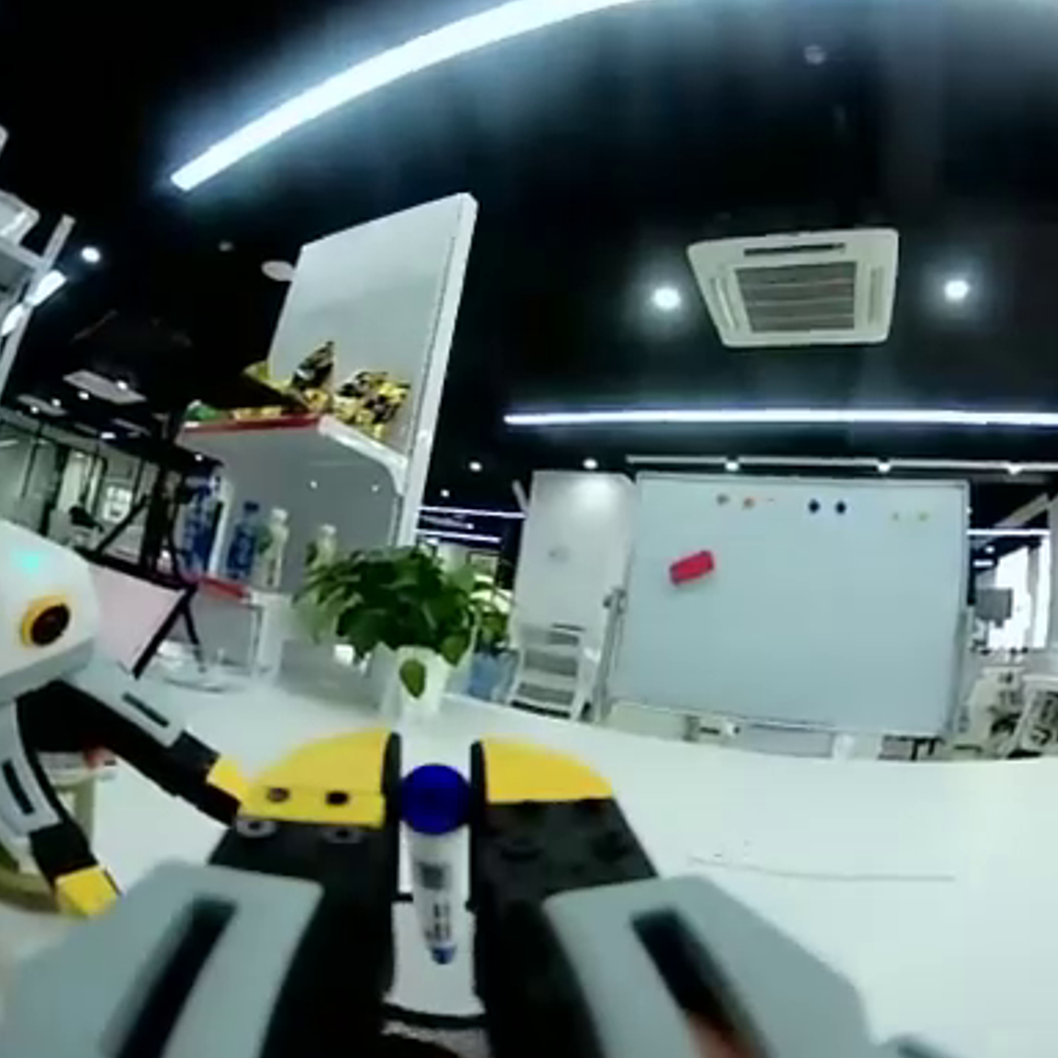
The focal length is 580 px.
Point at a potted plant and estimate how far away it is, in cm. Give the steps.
Location: (398, 607)
Edge pixels: (356, 655), (460, 573)
Apparent span = sqrt((460 - 356)**2 + (655 - 573)**2) = 132 px
Physical span ~ 23.3 cm
Distance = focal length * physical span / apparent span = 580 * 23.3 / 132 = 102.4 cm
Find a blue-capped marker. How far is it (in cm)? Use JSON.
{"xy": [433, 794], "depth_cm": 9.6}
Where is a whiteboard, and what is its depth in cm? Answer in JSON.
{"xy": [827, 615], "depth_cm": 109.0}
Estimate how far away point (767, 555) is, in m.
1.215
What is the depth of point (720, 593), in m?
1.254
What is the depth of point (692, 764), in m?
0.826
